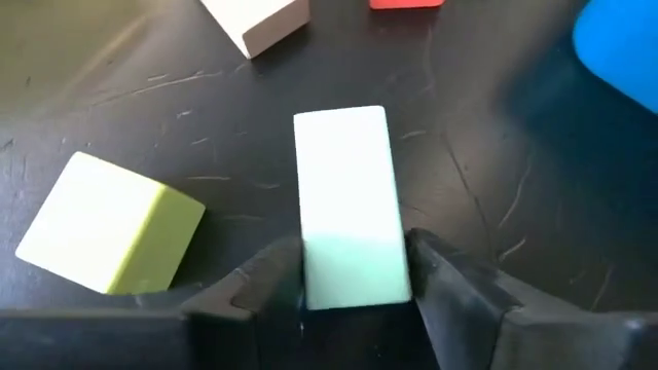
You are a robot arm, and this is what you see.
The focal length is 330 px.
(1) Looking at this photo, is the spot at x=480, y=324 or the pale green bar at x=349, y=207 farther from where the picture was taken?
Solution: Looks like the pale green bar at x=349, y=207.
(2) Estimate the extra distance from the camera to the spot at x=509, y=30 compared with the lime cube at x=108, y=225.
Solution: Estimated 34 mm.
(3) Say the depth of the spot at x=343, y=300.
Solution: About 87 mm.
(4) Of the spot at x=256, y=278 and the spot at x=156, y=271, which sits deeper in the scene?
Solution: the spot at x=156, y=271
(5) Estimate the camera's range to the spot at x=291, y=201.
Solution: 108 mm from the camera.
